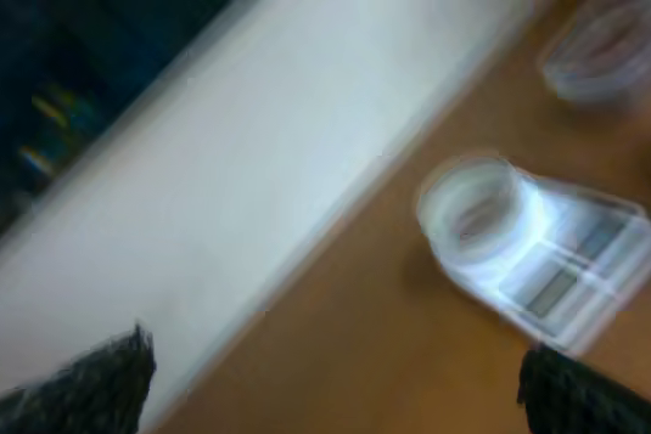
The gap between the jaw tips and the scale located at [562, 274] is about 36.6 cm.
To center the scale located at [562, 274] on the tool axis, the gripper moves 21.7 cm right and 14.8 cm down.
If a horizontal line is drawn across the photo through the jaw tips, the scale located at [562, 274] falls above it.
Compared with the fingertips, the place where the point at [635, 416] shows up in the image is lower.
